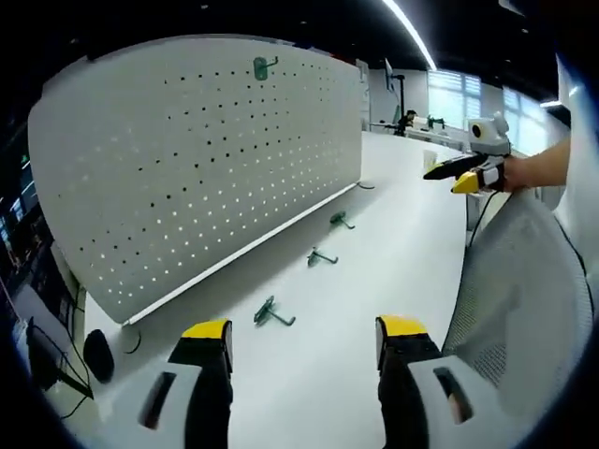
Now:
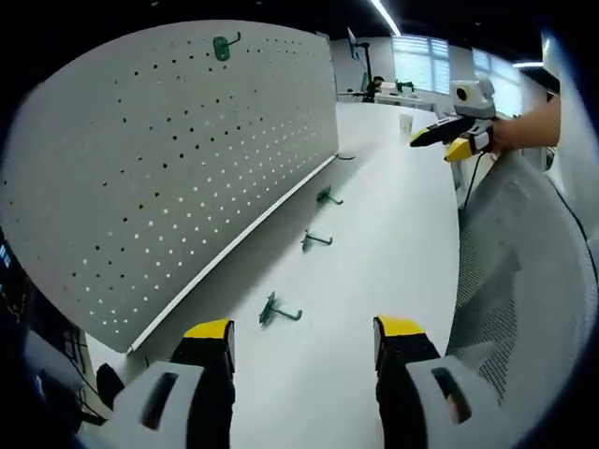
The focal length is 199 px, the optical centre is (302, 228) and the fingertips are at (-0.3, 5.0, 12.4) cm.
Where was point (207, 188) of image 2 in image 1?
[231, 193]
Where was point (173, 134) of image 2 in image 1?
[208, 139]
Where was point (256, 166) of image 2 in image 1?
[279, 182]
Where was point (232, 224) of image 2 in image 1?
[248, 230]
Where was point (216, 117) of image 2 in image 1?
[248, 131]
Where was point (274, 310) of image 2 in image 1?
[270, 312]
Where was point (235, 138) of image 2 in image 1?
[263, 153]
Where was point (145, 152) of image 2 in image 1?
[181, 150]
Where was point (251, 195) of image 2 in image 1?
[269, 208]
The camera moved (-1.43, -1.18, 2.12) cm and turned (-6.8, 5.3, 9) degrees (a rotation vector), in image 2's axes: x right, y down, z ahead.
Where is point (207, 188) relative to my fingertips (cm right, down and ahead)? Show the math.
Match in image 1: (231, 193)
Lens distortion: small
Without the rotation = (231, 193) rotated by (6.8, -5.3, -9) degrees = (200, 180)
Disparity in y = 180 − 188 = -8 px, too small to triangulate
Estimated depth ≈ 25.4 cm
Right of the camera ≈ -13.5 cm
Down from the camera ≈ -5.6 cm
Offset = (right, down, depth) − fingertips = (-13.5, -5.6, 25.4) − (-0.3, 5.0, 12.4) = (-13.2, -10.6, 13.0) cm
If I closed now, would that point be between the fingertips? no
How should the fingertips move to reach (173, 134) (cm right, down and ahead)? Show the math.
Match in image 1: (208, 139)
Lens distortion: too large to triangulate
Estimated depth ≈ 18.3 cm
Right of the camera ≈ -15.6 cm
Down from the camera ≈ -11.4 cm
Offset = (right, down, depth) − fingertips = (-15.6, -11.4, 18.3) − (-0.3, 5.0, 12.4) = (-15.3, -16.4, 5.9) cm
If I closed now, would that point be between the fingertips? no
